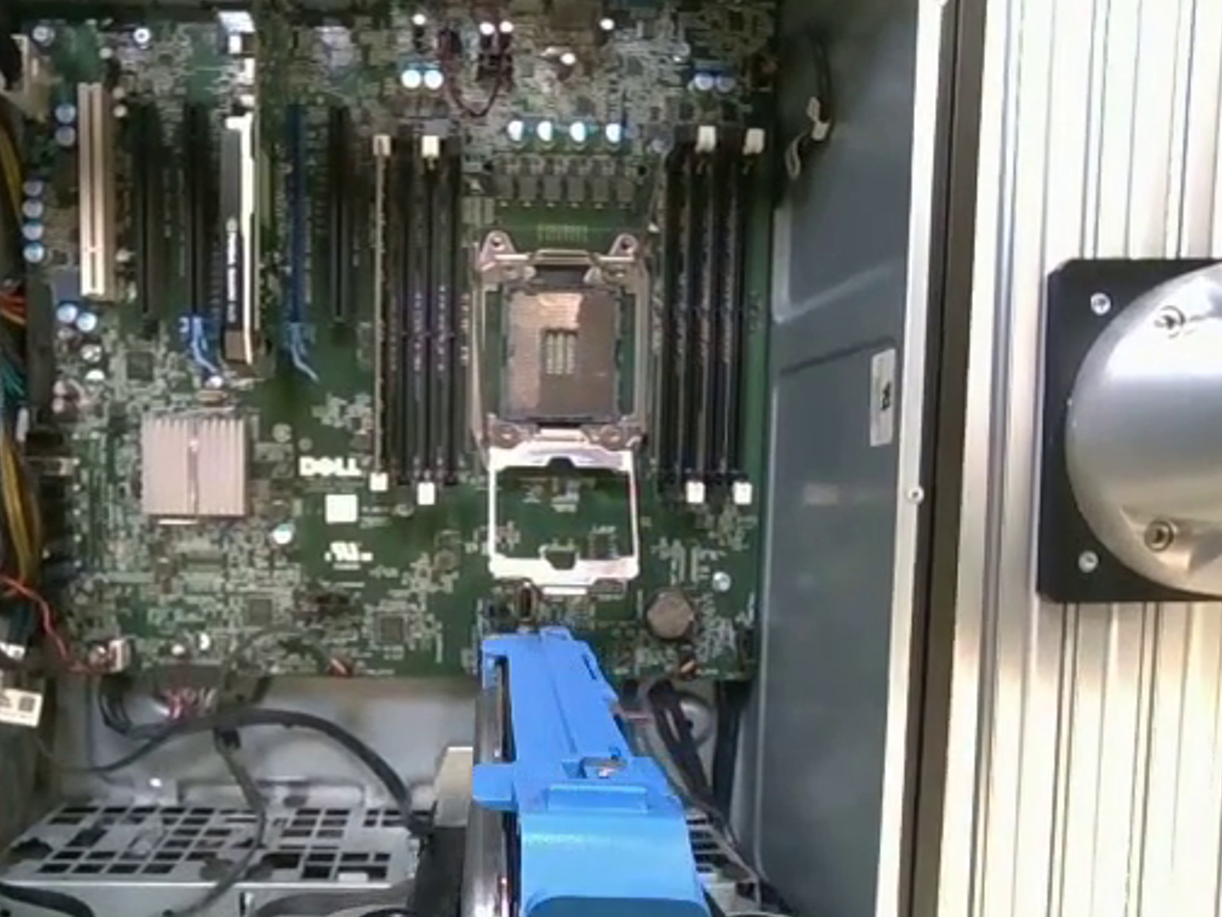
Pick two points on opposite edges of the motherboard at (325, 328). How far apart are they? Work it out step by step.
Real size ≈ 31.6 cm
Endpoints: (32, 328), (762, 328)
Apparent size = 762 - 32 = 730 px
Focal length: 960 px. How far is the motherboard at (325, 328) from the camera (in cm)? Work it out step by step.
Depth = focal length × real size / apparent size = 960 × 31.6 / 730 = 41.6 cm
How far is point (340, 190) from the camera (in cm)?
41.2
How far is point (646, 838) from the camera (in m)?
0.109
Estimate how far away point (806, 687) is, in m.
0.377
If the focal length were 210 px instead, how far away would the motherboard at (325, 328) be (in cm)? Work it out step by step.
Depth = focal length × real size / apparent size = 210 × 31.6 / 730 = 9.1 cm
